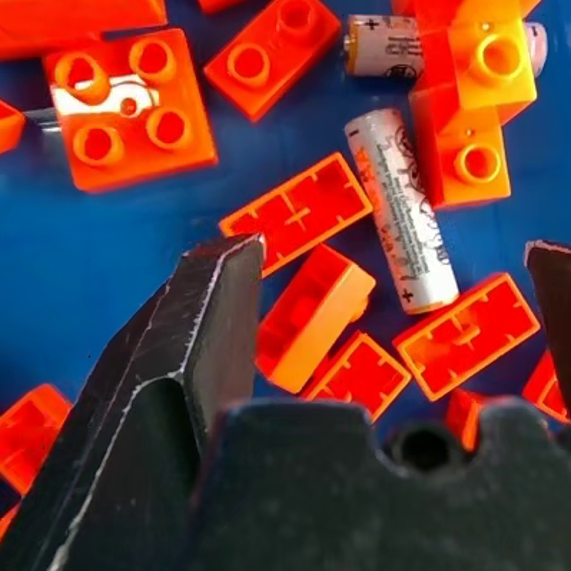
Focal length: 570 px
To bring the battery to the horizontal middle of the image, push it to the left.
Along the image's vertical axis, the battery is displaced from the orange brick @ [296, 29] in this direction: down.
